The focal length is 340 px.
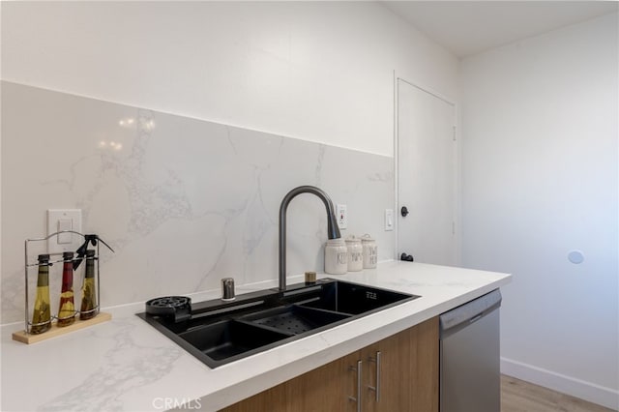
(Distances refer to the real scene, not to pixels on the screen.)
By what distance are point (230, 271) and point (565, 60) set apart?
2606mm

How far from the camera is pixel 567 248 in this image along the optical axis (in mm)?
2287

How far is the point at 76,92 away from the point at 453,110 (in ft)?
8.38

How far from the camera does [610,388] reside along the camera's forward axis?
6.92 feet

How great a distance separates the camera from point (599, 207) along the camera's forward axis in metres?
2.17

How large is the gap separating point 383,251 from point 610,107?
1.73m

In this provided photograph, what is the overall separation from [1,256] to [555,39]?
10.4 feet

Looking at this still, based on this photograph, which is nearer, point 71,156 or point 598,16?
point 71,156

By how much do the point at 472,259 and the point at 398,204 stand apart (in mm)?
1065

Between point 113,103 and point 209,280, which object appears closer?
point 113,103

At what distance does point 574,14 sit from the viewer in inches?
85.3

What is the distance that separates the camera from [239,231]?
128 cm

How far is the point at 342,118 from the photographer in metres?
1.76

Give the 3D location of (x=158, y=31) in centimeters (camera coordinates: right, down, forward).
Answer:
(-50, -57, 111)

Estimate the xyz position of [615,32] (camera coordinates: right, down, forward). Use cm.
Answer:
(192, -109, 213)

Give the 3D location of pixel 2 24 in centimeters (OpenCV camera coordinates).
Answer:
(-76, -45, 84)

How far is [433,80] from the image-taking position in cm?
249

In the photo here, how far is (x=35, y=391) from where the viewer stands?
55 cm

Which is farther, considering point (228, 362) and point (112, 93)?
point (112, 93)

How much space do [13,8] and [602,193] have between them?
116 inches

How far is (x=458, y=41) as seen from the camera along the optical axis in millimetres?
2510

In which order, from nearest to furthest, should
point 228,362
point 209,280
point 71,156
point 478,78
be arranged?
point 228,362 → point 71,156 → point 209,280 → point 478,78

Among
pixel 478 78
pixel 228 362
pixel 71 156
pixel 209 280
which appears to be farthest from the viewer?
pixel 478 78
